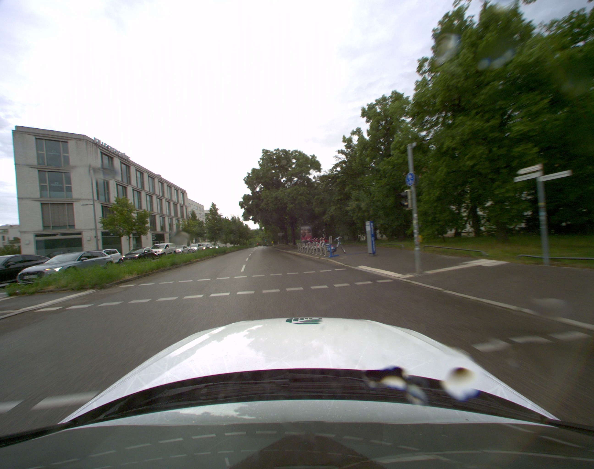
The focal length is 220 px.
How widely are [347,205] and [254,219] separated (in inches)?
1163

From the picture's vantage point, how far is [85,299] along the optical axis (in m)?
6.30

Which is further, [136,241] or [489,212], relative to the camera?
[136,241]

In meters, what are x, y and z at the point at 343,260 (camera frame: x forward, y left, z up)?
(11.40, -2.16, -1.40)

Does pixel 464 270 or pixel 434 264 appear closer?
pixel 464 270

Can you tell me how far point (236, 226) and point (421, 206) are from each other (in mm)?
40324

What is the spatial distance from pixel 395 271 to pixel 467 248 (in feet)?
19.1

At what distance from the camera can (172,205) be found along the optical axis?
181 ft

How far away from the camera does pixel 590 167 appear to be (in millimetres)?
9295

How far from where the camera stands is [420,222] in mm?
15361

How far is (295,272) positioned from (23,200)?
123 ft

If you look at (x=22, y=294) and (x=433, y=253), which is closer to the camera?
(x=22, y=294)

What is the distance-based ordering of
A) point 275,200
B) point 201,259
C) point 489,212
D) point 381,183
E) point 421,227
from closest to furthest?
point 489,212 < point 421,227 < point 381,183 < point 201,259 < point 275,200

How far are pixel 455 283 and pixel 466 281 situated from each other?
0.40 m

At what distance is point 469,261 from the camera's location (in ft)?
26.3

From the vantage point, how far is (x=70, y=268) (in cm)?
971

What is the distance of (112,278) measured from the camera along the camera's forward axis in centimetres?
877

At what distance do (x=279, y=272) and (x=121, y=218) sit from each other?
26.7 metres

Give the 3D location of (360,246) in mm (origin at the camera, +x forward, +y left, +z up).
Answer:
(17975, -4772, -1095)

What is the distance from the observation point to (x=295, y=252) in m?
20.5

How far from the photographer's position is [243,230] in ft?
186

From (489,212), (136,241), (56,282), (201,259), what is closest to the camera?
(56,282)

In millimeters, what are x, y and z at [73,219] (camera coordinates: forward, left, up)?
(28907, 29564, 1734)
